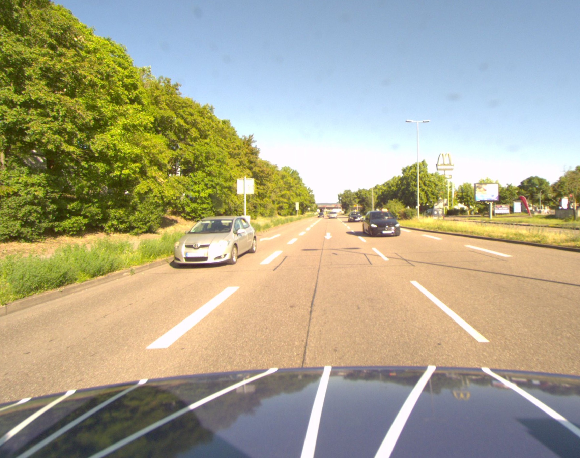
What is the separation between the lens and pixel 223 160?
26071 mm

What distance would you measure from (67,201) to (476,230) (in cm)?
1931

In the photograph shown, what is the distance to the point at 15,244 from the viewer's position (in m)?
11.9

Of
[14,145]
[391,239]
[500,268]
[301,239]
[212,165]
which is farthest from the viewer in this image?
[212,165]

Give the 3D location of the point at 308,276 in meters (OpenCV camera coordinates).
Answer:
(0.54, 1.22, 7.93)

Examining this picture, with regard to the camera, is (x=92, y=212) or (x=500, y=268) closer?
(x=500, y=268)

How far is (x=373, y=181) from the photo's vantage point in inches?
2345

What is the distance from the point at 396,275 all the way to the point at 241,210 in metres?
29.6

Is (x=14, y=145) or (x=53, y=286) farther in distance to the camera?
(x=14, y=145)

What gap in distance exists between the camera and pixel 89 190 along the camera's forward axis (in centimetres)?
1412

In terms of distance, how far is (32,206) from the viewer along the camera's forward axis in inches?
468

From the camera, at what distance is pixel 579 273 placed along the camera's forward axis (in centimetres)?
677

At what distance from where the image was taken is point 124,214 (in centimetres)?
1609

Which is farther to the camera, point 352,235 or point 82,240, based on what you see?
point 352,235

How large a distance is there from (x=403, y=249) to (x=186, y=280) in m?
8.40

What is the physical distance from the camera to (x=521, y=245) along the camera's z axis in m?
11.3

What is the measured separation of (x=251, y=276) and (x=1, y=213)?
9.05m

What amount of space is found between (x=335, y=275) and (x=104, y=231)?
12.4 m

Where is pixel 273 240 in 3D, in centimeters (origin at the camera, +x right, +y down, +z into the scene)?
(-80, 69, 1852)

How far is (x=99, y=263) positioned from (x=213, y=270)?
9.32ft

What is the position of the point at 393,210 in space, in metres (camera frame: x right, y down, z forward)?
(11.72, -2.08, 32.81)

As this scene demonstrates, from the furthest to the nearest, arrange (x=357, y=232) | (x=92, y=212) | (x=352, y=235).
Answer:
(x=357, y=232) > (x=352, y=235) > (x=92, y=212)

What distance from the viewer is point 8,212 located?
36.9ft
